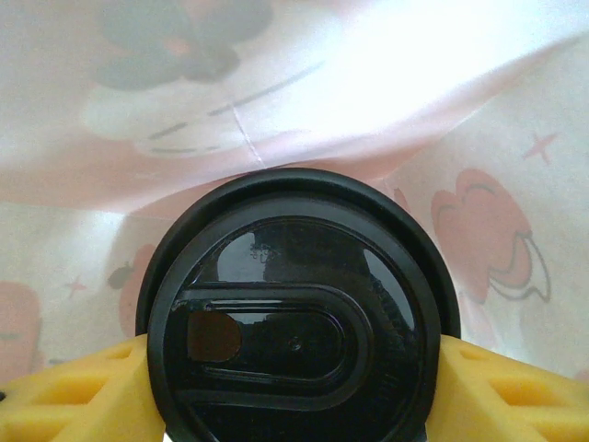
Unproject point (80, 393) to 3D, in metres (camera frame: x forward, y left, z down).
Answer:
(0.064, 0.037, 0.030)

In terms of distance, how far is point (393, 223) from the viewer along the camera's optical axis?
0.307ft

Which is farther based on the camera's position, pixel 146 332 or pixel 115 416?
pixel 146 332

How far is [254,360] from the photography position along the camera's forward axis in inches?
3.31

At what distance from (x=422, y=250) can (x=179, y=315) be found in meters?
0.062

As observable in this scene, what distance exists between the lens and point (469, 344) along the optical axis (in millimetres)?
84

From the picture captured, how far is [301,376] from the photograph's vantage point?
0.084 m

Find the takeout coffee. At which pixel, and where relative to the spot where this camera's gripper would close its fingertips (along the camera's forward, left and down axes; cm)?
(294, 276), offset (-0.8, 0.0, -2.2)

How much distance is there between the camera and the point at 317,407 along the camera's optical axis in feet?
0.272

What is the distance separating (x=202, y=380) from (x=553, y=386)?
2.82 inches

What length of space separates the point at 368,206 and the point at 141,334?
0.216 ft

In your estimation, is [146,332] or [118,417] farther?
[146,332]

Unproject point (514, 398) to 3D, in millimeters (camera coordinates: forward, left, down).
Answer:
(68, -43, 33)

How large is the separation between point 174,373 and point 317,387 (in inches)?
1.29

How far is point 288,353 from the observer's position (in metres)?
0.084

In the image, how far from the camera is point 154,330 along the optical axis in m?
0.082

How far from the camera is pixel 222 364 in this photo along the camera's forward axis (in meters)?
0.084

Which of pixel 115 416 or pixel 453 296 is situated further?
pixel 453 296
